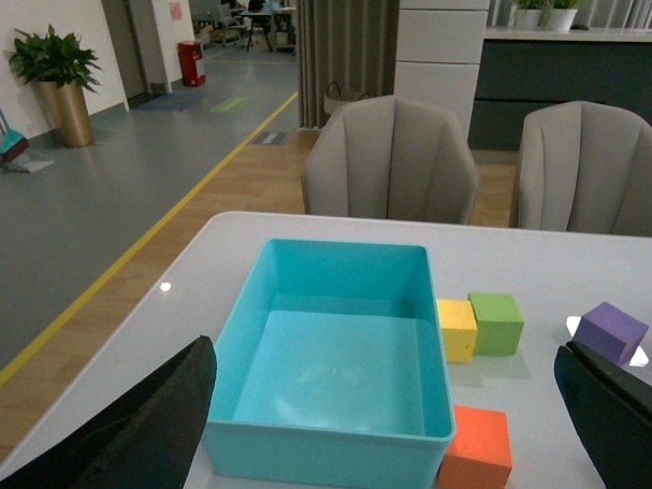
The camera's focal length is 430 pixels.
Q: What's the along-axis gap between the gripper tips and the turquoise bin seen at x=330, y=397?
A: 0.295 m
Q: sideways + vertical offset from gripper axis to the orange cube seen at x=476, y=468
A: right: 0.116 m and down: 0.295 m
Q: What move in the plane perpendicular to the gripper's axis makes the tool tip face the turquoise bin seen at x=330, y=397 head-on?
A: left: 0.024 m and down: 0.333 m
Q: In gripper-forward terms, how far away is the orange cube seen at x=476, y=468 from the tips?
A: 0.172 m
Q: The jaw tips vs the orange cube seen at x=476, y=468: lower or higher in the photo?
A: higher
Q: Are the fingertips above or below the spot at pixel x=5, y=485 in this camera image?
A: above
